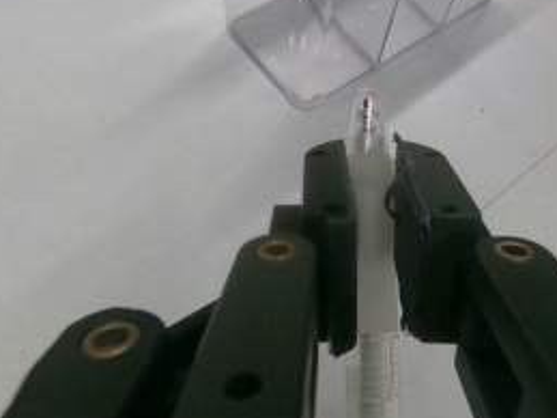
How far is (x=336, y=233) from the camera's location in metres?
0.084

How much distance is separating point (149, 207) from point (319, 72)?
0.084m

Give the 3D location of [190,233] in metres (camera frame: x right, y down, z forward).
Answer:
(-0.032, 0.009, 0.176)

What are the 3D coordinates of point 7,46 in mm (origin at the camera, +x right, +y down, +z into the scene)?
(-112, -67, 210)

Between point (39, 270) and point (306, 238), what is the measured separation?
0.121 metres

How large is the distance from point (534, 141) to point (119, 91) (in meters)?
0.178

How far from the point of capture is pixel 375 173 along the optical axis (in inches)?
4.59

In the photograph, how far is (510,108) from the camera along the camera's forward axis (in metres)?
0.201

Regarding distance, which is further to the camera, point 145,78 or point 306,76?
point 145,78

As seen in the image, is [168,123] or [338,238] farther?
[168,123]

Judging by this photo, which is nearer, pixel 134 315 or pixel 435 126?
pixel 134 315

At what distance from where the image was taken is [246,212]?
17.9cm

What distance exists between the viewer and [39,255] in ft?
0.565

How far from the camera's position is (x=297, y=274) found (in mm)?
73

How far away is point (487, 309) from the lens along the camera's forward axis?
0.070m

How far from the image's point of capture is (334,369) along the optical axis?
0.512 feet

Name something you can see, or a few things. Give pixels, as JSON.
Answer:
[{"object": "clear white pen", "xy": [375, 235]}, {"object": "clear plastic organizer box", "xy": [355, 26]}]

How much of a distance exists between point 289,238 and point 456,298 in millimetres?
34
